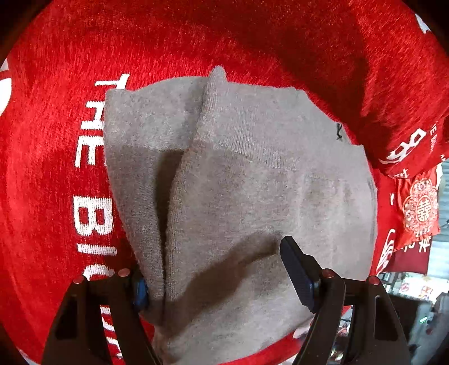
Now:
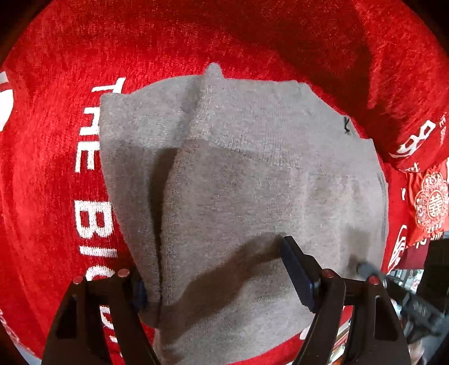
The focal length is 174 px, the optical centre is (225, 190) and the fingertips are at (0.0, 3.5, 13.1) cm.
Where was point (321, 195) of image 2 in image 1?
[315, 197]
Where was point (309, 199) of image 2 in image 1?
[304, 201]
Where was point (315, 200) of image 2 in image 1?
[310, 202]
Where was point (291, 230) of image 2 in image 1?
[288, 229]
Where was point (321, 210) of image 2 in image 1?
[315, 212]
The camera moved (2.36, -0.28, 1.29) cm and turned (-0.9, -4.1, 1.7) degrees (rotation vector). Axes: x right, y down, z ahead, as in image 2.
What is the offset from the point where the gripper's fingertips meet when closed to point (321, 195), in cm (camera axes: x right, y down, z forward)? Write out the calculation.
In image 1: (315, 197)
Lens distortion: too large to triangulate
Depth by eye: about 14.2 cm
Right of the camera: about 8.9 cm
Down from the camera: about 0.4 cm
From the fingertips = (right, down, depth) - fingertips = (8.9, 0.4, 14.2) - (0.0, 3.5, 13.1) = (8.9, -3.1, 1.1) cm
Between the fingers? no
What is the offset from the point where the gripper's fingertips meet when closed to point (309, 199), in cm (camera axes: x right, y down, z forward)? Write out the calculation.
In image 1: (304, 201)
Lens distortion: too large to triangulate
Depth by eye: about 14.0 cm
Right of the camera: about 7.5 cm
Down from the camera: about 0.8 cm
From the fingertips = (right, down, depth) - fingertips = (7.5, 0.8, 14.0) - (0.0, 3.5, 13.1) = (7.5, -2.7, 0.9) cm
Between the fingers? no
